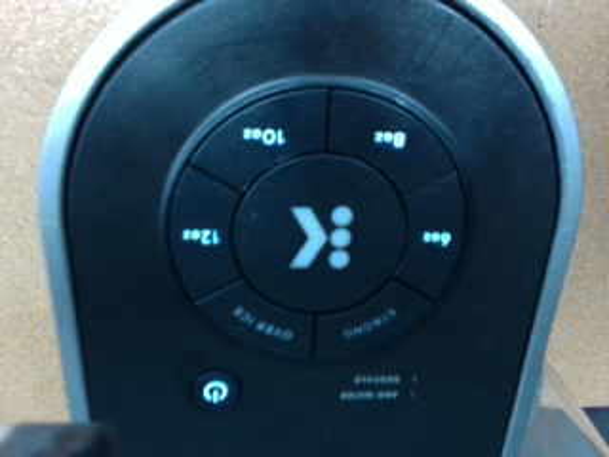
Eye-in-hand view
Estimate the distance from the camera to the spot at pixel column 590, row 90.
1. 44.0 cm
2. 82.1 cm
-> 1
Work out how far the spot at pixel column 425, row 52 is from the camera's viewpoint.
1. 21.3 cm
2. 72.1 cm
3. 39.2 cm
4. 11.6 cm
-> 4
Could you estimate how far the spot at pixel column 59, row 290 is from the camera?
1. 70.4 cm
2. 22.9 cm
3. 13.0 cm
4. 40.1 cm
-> 3
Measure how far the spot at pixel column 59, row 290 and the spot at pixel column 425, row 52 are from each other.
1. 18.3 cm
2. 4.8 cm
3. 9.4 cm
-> 3
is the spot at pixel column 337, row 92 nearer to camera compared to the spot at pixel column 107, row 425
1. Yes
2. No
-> 1
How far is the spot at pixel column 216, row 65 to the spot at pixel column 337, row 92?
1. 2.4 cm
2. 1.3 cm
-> 1
